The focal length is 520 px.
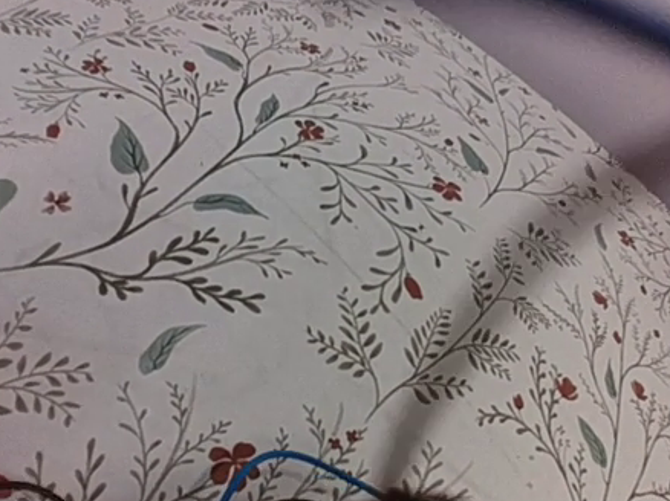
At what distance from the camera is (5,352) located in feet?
0.393

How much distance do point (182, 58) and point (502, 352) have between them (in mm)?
203

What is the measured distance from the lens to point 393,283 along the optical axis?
0.199m

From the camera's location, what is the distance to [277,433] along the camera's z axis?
139 millimetres

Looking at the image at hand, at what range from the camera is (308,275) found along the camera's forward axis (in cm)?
18.3

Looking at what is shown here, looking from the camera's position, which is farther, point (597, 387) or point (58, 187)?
point (597, 387)

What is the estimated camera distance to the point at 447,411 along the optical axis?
167mm

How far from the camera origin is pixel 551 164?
349mm

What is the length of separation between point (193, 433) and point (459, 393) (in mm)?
94

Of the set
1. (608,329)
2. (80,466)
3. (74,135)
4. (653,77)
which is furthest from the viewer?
(653,77)

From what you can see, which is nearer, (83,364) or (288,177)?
(83,364)

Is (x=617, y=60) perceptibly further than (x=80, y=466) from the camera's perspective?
Yes

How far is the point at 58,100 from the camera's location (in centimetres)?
18.8

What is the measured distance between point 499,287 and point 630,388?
0.086 meters

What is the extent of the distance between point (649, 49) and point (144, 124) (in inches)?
18.39

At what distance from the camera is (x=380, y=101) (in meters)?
0.293

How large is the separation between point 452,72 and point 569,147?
115 millimetres

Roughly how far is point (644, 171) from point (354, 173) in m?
0.397

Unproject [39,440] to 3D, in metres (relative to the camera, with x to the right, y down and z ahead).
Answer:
(-0.074, 0.046, 0.110)

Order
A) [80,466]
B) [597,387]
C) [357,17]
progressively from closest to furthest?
[80,466] < [597,387] < [357,17]

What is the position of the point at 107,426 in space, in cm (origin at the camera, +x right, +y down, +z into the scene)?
(-5.9, 4.4, 12.0)

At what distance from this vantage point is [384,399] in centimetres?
16.1

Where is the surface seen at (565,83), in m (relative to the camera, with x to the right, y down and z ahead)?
(0.234, -0.176, 0.483)
